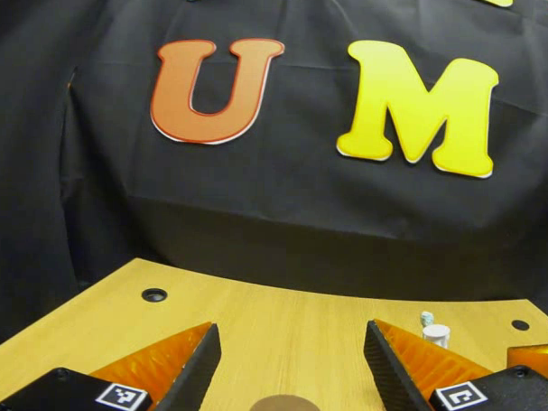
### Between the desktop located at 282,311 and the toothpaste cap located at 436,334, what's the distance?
Around 33.6 centimetres.

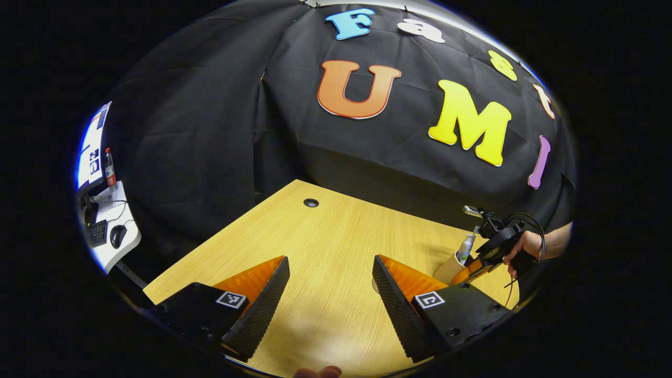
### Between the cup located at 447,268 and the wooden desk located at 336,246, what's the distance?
Around 30.3 centimetres.

